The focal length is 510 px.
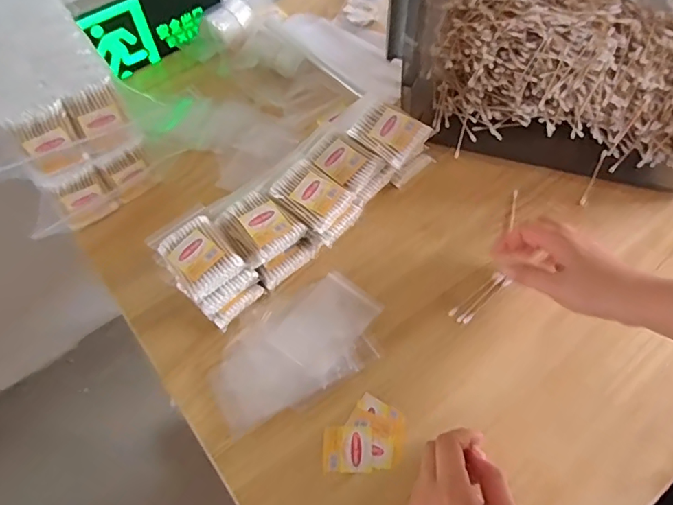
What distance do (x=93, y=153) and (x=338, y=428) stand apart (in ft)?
1.239

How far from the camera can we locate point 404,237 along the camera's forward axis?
0.563m

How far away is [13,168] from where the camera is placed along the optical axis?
0.501 metres

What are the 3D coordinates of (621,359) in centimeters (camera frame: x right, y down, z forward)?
(26.3, 9.8, 46.8)

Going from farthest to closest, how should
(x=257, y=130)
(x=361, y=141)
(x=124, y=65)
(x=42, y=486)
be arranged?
(x=42, y=486) > (x=124, y=65) > (x=257, y=130) > (x=361, y=141)

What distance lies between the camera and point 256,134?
0.634 meters

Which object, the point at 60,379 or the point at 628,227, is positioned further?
the point at 60,379

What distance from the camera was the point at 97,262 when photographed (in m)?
0.560

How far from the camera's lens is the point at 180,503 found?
941mm

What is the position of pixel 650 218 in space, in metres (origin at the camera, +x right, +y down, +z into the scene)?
(0.343, -0.037, 0.553)

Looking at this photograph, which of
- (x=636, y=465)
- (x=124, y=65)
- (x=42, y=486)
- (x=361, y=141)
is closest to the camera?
(x=636, y=465)

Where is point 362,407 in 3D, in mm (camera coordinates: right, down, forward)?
(24, 143, 468)

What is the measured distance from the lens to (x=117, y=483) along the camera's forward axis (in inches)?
36.89

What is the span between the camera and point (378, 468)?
0.442 metres

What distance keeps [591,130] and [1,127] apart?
0.627 meters

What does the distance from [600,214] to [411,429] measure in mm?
320

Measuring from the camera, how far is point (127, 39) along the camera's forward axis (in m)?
0.691

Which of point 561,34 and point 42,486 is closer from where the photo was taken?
point 561,34

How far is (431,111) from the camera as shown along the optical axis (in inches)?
24.90

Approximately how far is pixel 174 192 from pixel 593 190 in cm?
48.3

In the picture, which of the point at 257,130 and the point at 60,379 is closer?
the point at 257,130

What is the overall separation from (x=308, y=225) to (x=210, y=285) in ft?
0.364

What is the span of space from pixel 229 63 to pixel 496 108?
0.360 meters
